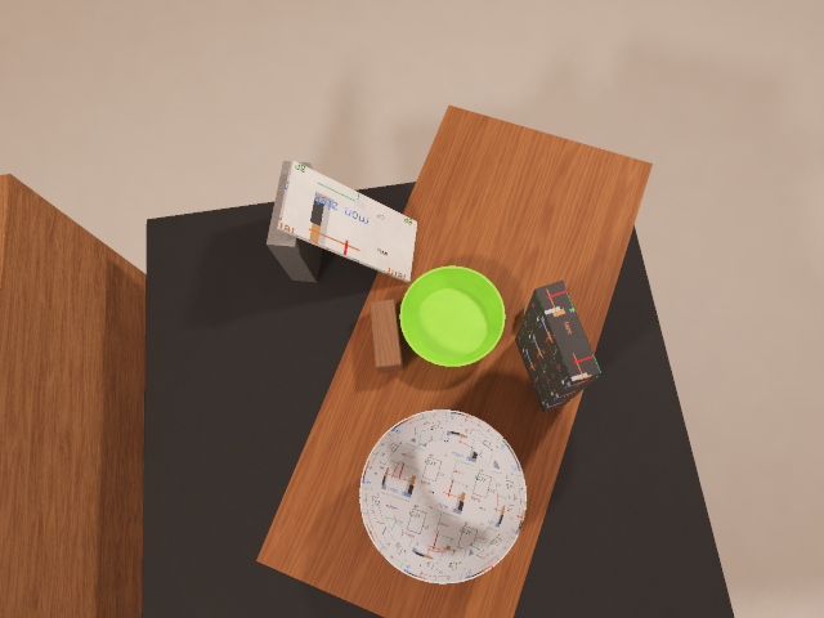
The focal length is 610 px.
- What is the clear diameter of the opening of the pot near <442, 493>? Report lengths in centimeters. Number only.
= 17.4
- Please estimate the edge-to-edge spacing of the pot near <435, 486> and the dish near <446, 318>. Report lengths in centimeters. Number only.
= 6.8
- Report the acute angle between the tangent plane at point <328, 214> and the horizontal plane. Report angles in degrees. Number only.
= 45
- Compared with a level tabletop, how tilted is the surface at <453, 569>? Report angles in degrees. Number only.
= 75
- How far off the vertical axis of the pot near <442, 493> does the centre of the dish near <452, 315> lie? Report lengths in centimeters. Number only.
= 21.3
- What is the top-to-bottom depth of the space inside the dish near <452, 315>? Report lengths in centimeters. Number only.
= 3.1
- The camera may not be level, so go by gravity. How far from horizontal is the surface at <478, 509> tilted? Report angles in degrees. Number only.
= 0
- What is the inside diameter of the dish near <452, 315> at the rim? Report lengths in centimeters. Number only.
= 12.5
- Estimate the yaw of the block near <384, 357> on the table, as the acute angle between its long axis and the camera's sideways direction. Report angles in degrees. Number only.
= 83
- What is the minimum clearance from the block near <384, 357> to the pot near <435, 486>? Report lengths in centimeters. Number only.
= 7.8
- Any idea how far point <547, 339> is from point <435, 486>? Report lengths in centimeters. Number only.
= 24.6
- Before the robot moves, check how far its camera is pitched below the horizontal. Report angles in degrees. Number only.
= 72
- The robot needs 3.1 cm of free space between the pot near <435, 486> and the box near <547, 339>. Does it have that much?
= yes
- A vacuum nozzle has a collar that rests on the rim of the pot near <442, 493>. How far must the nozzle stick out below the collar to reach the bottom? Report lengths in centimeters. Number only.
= 8.8
